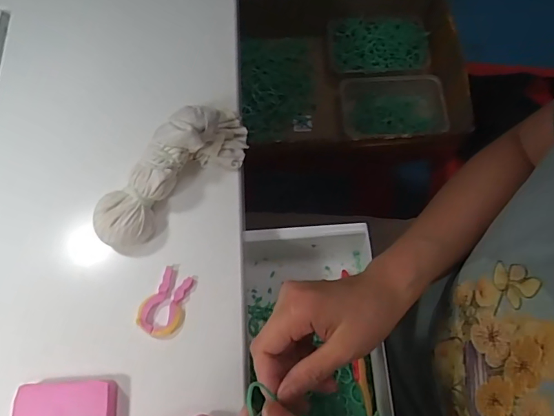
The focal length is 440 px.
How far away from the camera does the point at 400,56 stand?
0.73m

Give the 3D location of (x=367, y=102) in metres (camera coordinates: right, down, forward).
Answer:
(0.152, -0.177, 0.734)

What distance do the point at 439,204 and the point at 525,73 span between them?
547 millimetres

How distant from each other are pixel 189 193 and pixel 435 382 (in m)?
0.27

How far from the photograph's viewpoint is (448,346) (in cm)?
34.8

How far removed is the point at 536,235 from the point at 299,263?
0.26 metres

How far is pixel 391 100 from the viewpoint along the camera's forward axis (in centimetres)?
71.9

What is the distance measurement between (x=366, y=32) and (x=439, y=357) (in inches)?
22.29

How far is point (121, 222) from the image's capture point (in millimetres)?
363

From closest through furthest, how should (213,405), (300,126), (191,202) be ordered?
(213,405) → (191,202) → (300,126)

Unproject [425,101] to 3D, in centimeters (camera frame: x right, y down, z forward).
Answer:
(25.0, -18.0, 73.6)

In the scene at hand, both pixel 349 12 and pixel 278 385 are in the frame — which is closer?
pixel 278 385

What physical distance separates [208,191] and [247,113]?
34.1 centimetres

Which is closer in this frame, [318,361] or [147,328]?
[318,361]

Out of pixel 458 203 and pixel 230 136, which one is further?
pixel 230 136

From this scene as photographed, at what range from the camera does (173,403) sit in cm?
34.7

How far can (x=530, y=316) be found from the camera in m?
0.27

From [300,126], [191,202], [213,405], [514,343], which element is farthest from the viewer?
[300,126]

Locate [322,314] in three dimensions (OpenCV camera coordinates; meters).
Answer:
(0.030, 0.071, 0.291)

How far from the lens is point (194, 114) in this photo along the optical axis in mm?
380

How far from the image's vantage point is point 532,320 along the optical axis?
26.4 cm

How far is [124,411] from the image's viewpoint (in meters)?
0.34

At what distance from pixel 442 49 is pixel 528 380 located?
0.62 m
